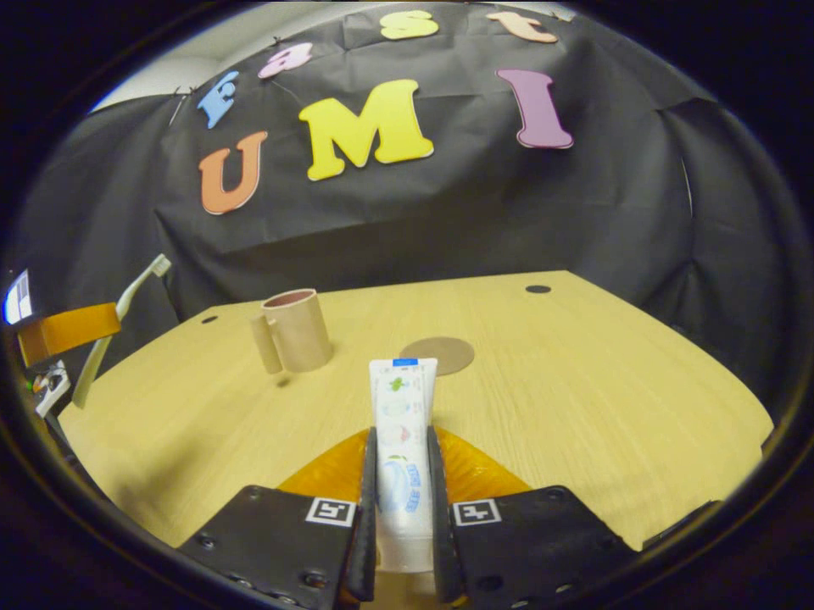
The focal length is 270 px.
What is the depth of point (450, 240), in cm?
65.9
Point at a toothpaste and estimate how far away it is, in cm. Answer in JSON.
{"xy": [404, 378], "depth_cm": 14.7}
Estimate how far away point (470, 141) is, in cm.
52.7
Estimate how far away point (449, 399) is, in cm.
24.7
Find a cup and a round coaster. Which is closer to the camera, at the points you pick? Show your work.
Cup: at (287, 327), depth ~ 30.7 cm
Round coaster: at (445, 348), depth ~ 34.4 cm
Comparison: 30.7 < 34.4
Closer: cup
